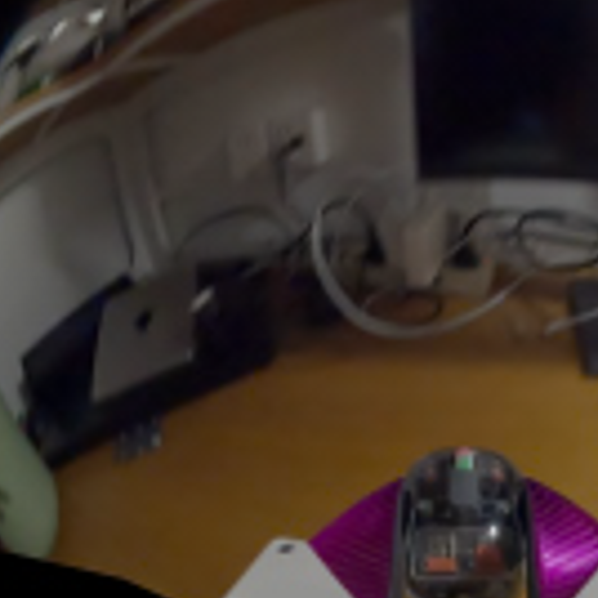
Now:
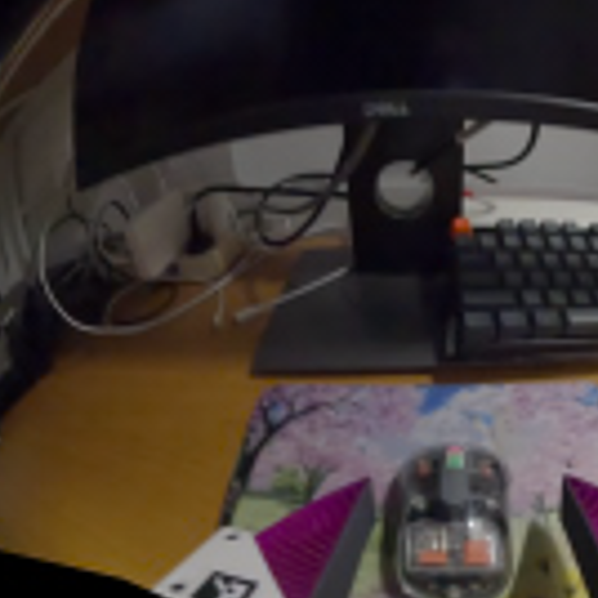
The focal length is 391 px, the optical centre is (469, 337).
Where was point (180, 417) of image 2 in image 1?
[530, 411]
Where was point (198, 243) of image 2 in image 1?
[465, 260]
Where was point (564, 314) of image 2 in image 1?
out of view
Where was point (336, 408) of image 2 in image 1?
out of view
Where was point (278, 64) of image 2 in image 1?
out of view
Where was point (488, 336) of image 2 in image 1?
out of view
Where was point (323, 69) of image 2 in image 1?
out of view
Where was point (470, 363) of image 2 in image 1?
out of view
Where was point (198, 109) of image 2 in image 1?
out of view
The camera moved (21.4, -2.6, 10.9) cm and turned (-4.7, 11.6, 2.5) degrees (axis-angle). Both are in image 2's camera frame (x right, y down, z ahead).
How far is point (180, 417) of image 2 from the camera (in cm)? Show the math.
Match in image 1: (530, 411)
Lens distortion: too large to triangulate
Depth ≈ 24.0 cm
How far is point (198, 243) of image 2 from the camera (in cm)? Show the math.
Match in image 1: (465, 260)
Lens distortion: too large to triangulate
Depth ≈ 37.7 cm
